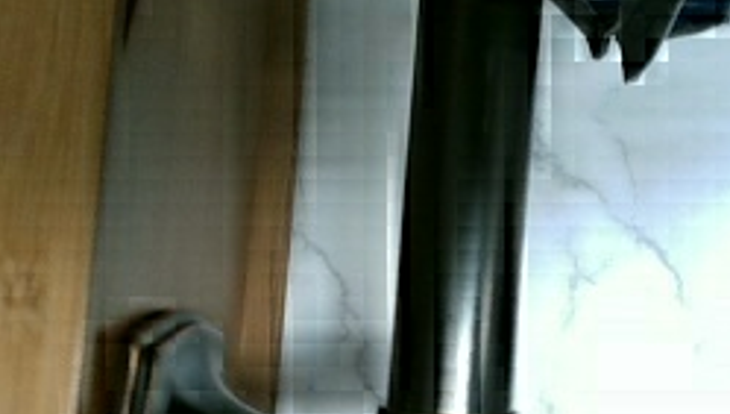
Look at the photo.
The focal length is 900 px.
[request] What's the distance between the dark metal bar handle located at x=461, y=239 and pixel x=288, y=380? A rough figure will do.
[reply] 0.11 metres
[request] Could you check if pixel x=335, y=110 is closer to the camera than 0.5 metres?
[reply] yep
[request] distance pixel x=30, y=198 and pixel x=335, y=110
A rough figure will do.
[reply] 0.14 metres
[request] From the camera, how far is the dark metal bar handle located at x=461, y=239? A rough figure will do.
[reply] 0.13 metres
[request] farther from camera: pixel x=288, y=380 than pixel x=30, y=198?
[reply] yep
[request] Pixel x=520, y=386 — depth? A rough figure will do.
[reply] 0.22 metres
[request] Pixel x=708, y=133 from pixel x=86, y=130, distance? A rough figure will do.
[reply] 0.17 metres
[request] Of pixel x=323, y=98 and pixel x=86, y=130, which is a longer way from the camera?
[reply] pixel x=323, y=98
